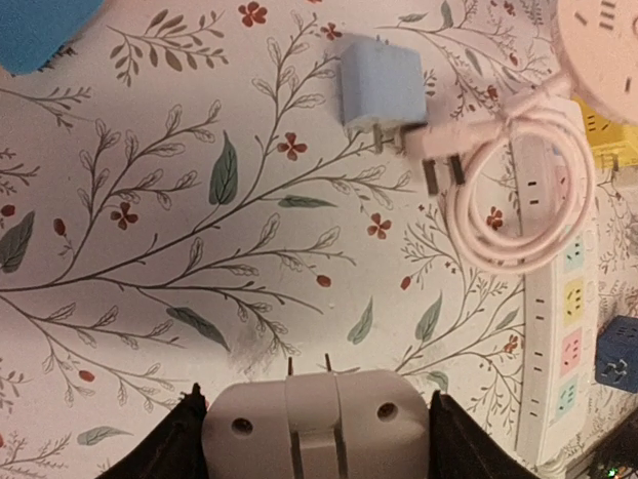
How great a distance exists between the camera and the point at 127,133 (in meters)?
0.141

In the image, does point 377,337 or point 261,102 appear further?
point 377,337

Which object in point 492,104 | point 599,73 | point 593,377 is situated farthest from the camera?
point 593,377

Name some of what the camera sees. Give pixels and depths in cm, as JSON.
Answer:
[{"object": "plug", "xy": [317, 431], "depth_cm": 8.3}]

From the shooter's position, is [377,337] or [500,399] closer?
[377,337]

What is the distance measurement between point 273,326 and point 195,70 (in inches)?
5.21

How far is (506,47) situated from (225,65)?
0.224 meters

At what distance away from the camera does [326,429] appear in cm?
8.3

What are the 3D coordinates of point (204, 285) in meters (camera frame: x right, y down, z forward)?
(-0.053, 0.021, 0.155)

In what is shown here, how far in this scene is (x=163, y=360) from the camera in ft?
0.485

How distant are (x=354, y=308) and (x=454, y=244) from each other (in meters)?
0.076

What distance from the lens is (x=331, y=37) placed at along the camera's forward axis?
0.576ft

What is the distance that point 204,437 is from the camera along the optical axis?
0.079 metres

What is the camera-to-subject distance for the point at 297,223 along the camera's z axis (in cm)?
17.0

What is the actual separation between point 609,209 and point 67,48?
477 mm

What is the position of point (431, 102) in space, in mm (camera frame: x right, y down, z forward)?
(70, -85, 199)

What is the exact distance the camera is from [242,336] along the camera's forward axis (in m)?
0.161

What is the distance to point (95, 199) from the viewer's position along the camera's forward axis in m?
0.137
